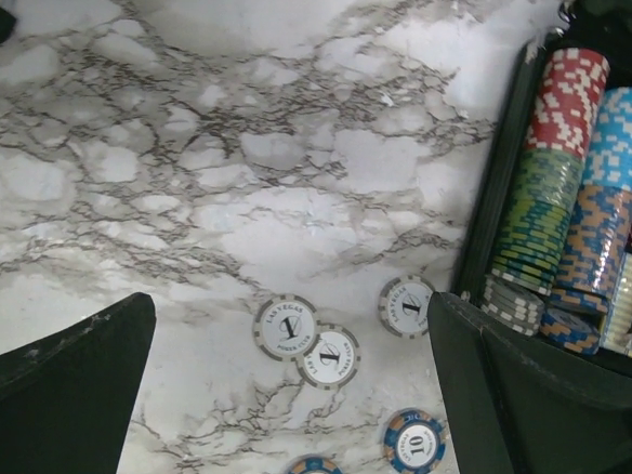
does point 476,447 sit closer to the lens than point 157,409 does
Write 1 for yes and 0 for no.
1
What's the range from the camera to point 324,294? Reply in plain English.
Its depth is about 292 mm.
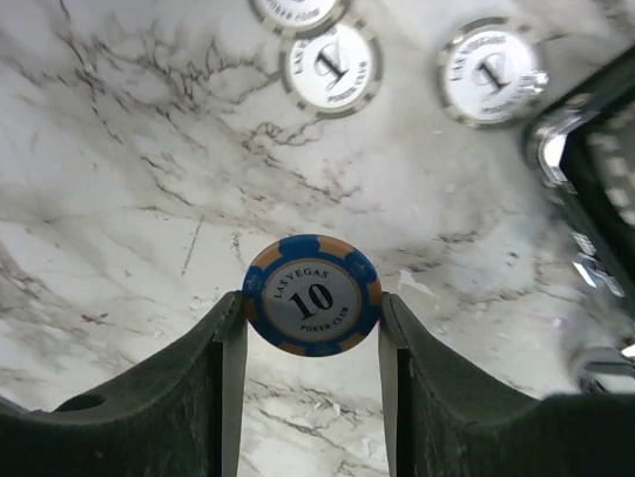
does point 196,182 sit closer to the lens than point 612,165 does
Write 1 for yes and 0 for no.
0
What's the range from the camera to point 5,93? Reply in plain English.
Its depth is about 224 mm.
